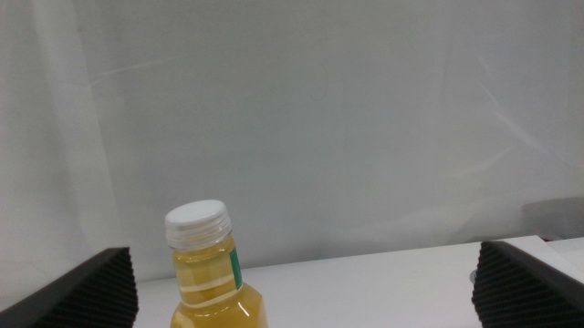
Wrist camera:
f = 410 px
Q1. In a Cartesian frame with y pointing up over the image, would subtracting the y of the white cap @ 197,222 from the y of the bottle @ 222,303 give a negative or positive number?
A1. negative

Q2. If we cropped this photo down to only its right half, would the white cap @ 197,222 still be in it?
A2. no

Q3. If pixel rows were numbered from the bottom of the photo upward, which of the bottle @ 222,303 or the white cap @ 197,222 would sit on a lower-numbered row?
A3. the bottle

